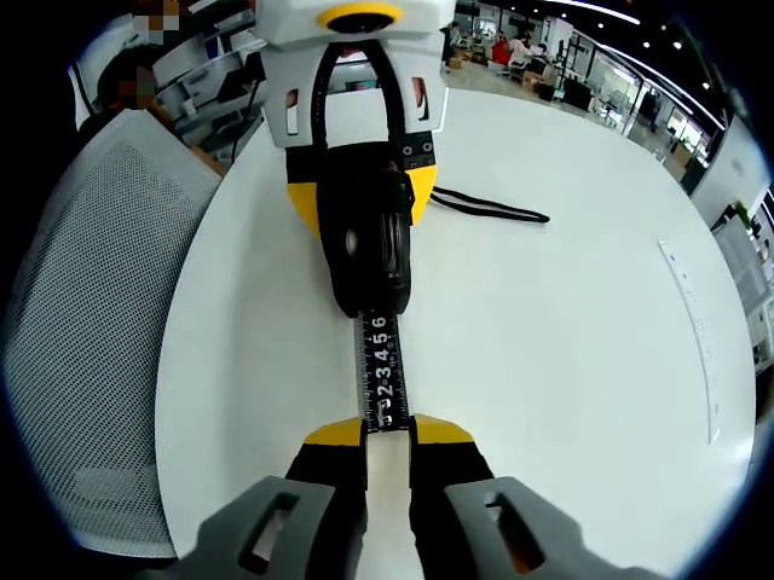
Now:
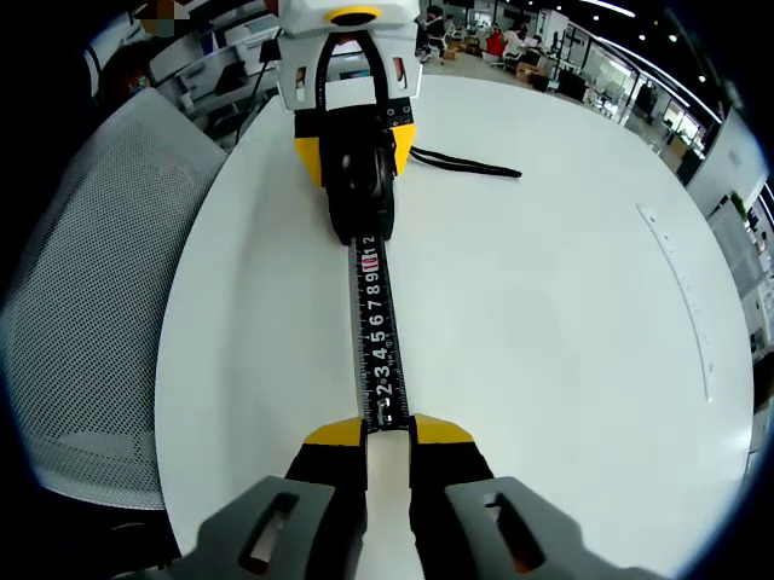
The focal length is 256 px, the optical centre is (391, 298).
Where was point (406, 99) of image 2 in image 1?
[428, 134]
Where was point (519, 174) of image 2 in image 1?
[546, 219]
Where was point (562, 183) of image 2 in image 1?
[588, 224]
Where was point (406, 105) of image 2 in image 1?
[427, 142]
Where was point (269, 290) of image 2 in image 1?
[266, 363]
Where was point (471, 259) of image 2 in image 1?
[494, 332]
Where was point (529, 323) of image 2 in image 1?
[550, 404]
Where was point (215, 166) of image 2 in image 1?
[209, 189]
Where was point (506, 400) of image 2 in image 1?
hidden
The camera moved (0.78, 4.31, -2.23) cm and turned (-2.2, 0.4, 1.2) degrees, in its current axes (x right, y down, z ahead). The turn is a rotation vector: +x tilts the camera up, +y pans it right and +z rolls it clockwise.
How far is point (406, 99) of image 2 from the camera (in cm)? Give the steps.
Match in image 1: (428, 134)
Lens distortion: too large to triangulate
Depth: about 14.5 cm
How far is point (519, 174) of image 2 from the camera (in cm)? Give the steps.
Match in image 1: (546, 219)
Lens distortion: too large to triangulate
Depth: about 21.2 cm
